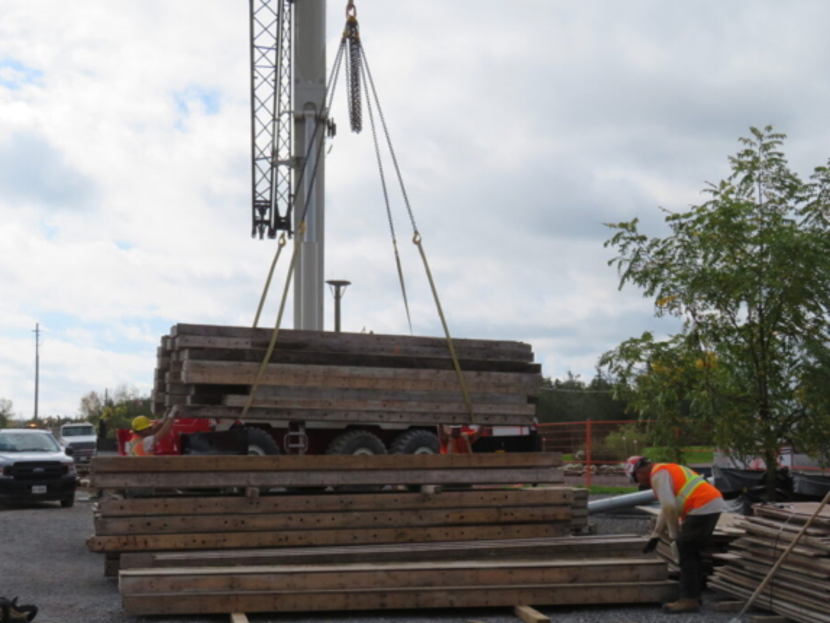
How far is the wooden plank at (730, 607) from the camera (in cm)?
828.1
